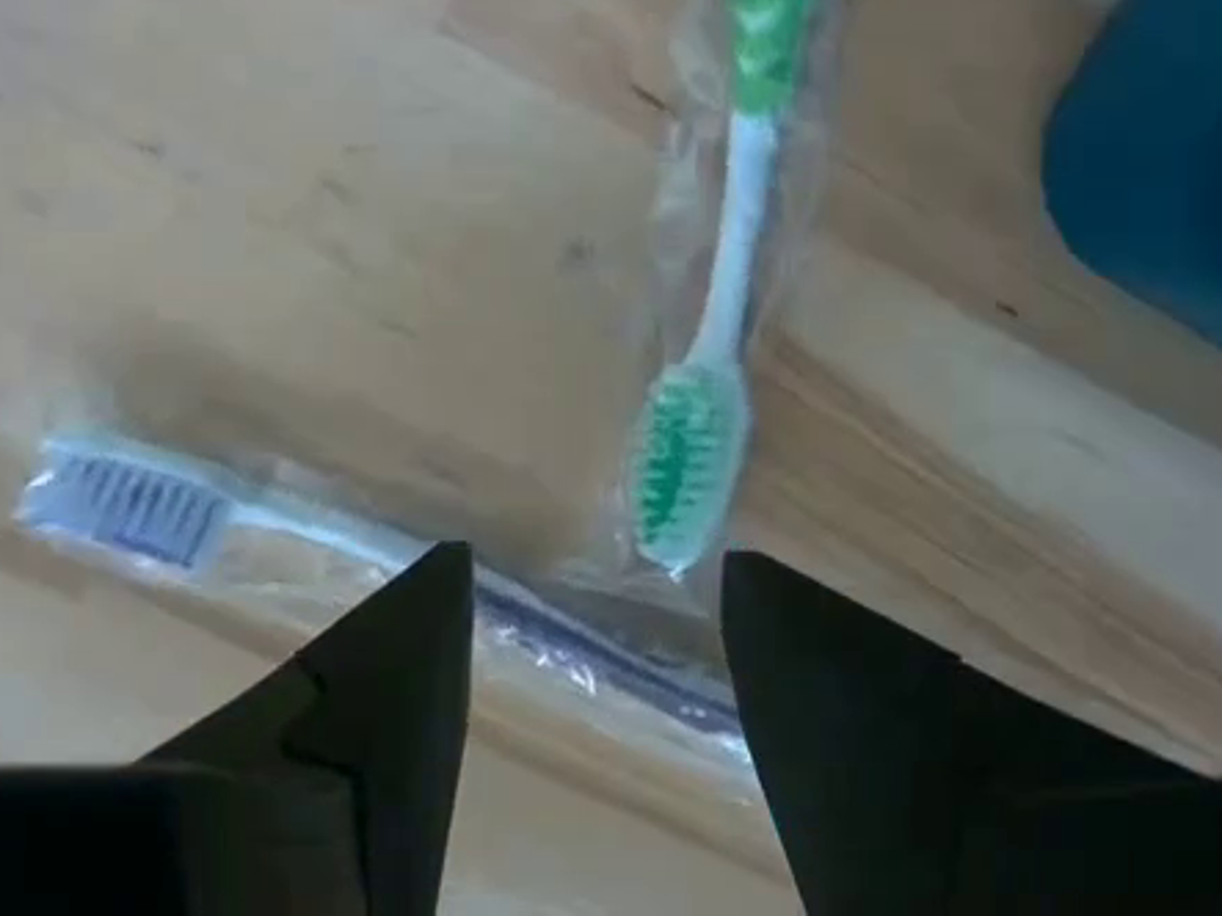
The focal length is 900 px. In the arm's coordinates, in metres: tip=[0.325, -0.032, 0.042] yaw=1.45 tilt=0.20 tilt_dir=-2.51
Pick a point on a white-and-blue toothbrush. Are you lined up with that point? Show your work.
White-and-blue toothbrush: at (142, 509)
Spot straight below the gripper: (612, 505)
Error right in the image ≈ -0.072 m
Error up in the image ≈ 0.001 m
Image right, in the arm's axes = (cos(yaw), sin(yaw)) = (cos(1.45), sin(1.45)) = (0.121, 0.993)
Image up, in the arm's axes = (-sin(yaw), cos(yaw)) = (-0.993, 0.121)
Move = error right × image right + error up × image up = -0.072 × (0.121, 0.993) + 0.001 × (-0.993, 0.121) = (-0.010, -0.071) m
Goal = tip + move = (0.325, -0.032) + (-0.010, -0.071) = (0.315, -0.103) m
Distance to move = √((-0.010)² + (-0.071)²) = 0.072 m
Lined up (within 0.02 m)? 0.072 ≥ 0.02, so no
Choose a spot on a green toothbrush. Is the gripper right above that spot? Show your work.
Green toothbrush: at (715, 337)
Spot straight below the gripper: (612, 505)
Error right in the image ≈ 0.015 m
Error up in the image ≈ 0.026 m
Image right, in the arm's axes = (cos(yaw), sin(yaw)) = (cos(1.45), sin(1.45)) = (0.121, 0.993)
Image up, in the arm's axes = (-sin(yaw), cos(yaw)) = (-0.993, 0.121)
Move = error right × image right + error up × image up = 0.015 × (0.121, 0.993) + 0.026 × (-0.993, 0.121) = (-0.024, 0.018) m
Goal = tip + move = (0.325, -0.032) + (-0.024, 0.018) = (0.301, -0.014) m
Distance to move = √((-0.024)² + 0.018²) = 0.030 m
Lined up (within 0.02 m)? 0.030 ≥ 0.02, so no
